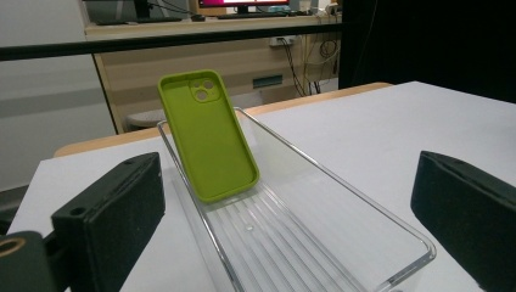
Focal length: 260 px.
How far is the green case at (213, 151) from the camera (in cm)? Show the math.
Real size ≈ 15.3 cm
Opposite edges: (182, 73), (231, 194)
Size in the image = √((231 - 182)² + (194 - 73)²) = 131 px
Distance = focal length · real size / size in the image = 260 · 15.3 / 131 = 30.4 cm
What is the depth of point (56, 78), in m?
1.141
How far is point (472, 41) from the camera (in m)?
1.056
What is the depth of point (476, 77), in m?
1.068
